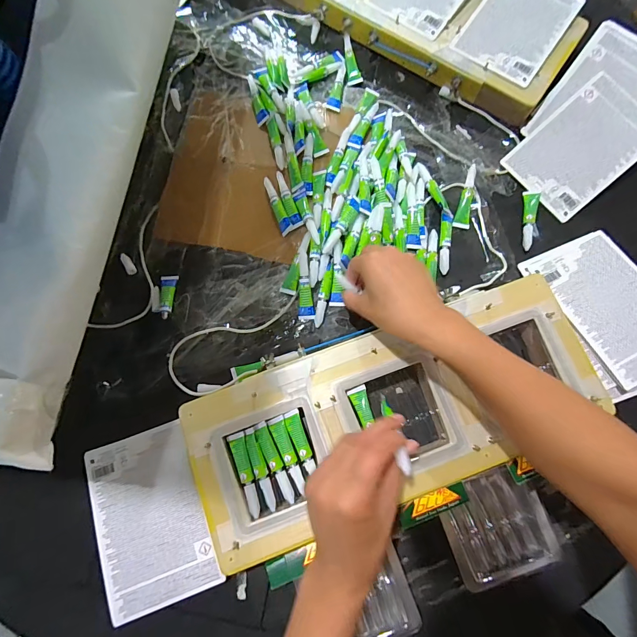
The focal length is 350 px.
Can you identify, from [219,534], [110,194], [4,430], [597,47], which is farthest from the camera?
[597,47]

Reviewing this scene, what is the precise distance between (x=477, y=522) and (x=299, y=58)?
0.628m

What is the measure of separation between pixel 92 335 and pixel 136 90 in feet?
0.860

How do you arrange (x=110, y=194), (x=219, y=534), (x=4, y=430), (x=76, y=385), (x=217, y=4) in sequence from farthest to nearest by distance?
(x=217, y=4)
(x=76, y=385)
(x=219, y=534)
(x=110, y=194)
(x=4, y=430)

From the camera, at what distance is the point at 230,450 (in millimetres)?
361

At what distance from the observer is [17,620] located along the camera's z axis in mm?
361

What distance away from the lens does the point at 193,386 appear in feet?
1.315

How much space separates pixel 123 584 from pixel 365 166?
532mm

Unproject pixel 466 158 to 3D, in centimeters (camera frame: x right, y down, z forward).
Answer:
(19.8, -21.6, 47.3)

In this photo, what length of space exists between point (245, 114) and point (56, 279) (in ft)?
1.130

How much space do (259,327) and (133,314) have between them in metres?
0.152

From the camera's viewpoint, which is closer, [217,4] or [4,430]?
[4,430]

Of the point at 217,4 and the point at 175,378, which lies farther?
the point at 217,4

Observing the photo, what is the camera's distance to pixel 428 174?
0.456m

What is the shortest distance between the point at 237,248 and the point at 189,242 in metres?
0.062

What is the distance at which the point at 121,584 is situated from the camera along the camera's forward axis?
35.2 centimetres

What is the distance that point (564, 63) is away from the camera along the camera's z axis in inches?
18.09

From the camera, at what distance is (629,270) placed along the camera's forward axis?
425 millimetres

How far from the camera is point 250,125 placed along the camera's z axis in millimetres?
479

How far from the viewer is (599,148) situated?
0.451 m

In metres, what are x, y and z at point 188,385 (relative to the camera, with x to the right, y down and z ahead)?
(-0.148, 0.076, 0.401)

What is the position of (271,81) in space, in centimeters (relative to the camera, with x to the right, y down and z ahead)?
(-6.6, -32.8, 48.7)

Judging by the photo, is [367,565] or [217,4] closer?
[367,565]
